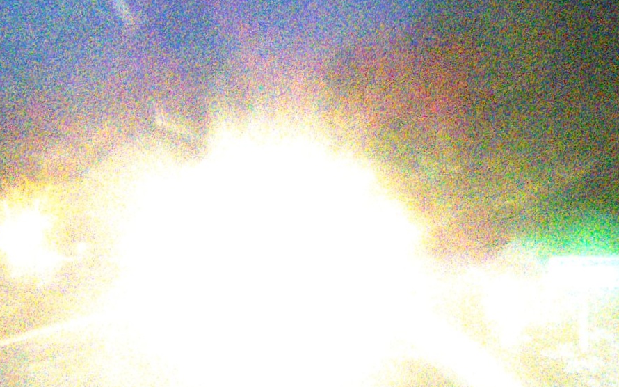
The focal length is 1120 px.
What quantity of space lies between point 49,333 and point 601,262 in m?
11.0

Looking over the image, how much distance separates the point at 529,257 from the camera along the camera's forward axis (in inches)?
609

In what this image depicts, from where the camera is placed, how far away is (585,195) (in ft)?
50.6

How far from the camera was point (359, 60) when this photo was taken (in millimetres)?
66065

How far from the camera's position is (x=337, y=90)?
66.3 metres

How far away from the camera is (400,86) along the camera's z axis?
217 feet

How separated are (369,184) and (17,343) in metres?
48.6

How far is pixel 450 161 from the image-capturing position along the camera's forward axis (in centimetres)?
6609

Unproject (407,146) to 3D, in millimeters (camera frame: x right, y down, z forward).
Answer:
(5799, -2648, 66271)

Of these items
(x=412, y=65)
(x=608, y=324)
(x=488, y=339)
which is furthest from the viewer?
(x=412, y=65)

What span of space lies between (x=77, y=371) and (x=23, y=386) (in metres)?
1.53

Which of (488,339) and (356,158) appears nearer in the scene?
(488,339)

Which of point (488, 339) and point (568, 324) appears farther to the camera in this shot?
point (488, 339)

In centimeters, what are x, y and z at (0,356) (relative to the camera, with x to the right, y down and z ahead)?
(-447, 225, 1638)

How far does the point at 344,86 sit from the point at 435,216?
9.06 meters

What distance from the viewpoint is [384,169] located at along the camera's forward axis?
66.4 meters

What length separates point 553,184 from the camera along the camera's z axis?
50.8ft

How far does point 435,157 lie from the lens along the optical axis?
66237 millimetres

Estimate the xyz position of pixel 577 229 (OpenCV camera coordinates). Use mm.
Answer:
(3725, 468, 15451)

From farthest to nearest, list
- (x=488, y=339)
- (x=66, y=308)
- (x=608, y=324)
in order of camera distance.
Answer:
(x=66, y=308) > (x=488, y=339) > (x=608, y=324)

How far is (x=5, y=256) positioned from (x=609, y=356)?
193ft

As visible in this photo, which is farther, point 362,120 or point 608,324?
point 362,120

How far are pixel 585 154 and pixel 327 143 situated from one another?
51.1 meters
